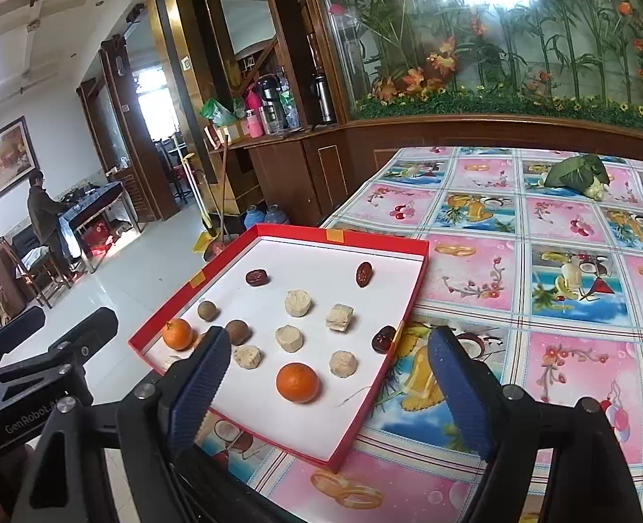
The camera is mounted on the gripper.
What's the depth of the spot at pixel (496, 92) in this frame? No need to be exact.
The camera depth at the spot at pixel (496, 92) is 1052 mm.
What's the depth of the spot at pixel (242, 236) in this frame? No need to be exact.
The camera depth at the spot at pixel (242, 236) is 436 mm.
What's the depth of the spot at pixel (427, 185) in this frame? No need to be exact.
The camera depth at the spot at pixel (427, 185) is 539 mm.
